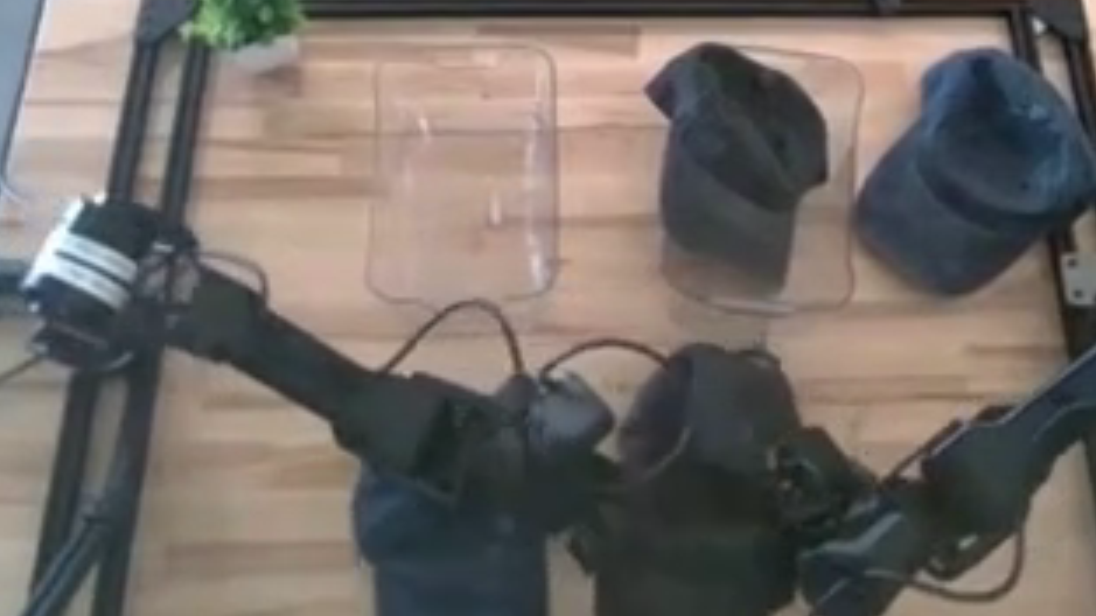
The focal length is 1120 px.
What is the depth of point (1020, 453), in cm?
72.8
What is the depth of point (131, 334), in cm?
67.1
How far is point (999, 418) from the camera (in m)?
0.762
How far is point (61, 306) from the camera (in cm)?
67.2
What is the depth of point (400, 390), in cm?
78.5
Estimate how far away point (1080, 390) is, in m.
0.695
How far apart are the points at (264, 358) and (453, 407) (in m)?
0.162
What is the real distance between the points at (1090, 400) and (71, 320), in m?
0.625
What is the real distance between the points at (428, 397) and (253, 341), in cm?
14.9
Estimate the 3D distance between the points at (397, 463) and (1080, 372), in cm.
45.4
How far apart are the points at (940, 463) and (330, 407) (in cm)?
41.3
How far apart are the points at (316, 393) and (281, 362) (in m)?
0.036
